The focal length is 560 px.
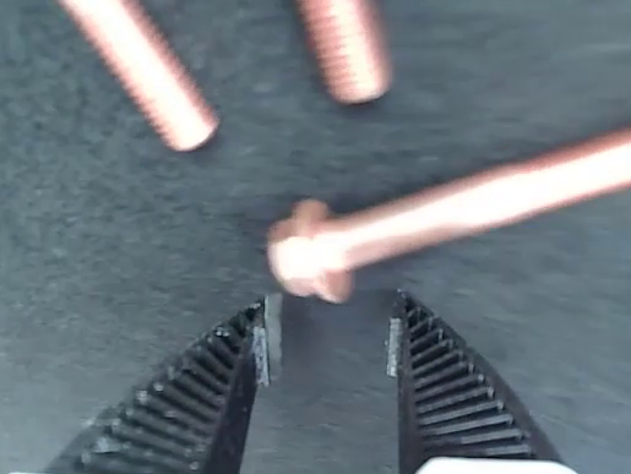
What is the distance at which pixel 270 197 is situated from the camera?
0.396 feet

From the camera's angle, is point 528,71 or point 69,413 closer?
point 528,71

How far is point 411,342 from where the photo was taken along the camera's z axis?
0.111 meters

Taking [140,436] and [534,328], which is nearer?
[140,436]

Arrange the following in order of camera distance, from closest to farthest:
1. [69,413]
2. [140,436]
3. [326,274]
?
1. [140,436]
2. [326,274]
3. [69,413]

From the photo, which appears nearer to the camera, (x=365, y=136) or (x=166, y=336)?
(x=365, y=136)

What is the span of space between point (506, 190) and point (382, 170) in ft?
0.078

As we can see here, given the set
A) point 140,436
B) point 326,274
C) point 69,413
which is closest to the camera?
point 140,436

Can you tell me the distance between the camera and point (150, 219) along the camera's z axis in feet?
0.434

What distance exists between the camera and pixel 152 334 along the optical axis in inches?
6.06

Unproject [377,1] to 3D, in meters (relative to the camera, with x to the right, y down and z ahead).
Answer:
(0.011, -0.040, 0.095)

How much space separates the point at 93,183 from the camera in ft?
0.429

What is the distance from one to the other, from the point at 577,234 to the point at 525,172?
1.9 cm

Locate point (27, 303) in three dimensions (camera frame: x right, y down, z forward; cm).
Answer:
(-8.2, 1.9, 16.0)

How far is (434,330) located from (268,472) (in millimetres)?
94

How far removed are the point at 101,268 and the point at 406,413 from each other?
0.297ft

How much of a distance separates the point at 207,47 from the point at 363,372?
0.288ft

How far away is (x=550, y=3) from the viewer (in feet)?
0.289

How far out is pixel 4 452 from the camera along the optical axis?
0.211 metres

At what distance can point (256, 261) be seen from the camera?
0.431 ft

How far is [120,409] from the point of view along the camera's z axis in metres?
0.090

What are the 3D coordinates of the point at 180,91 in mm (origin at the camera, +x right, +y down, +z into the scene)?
(-26, -28, 109)

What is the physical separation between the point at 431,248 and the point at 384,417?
2.26 inches
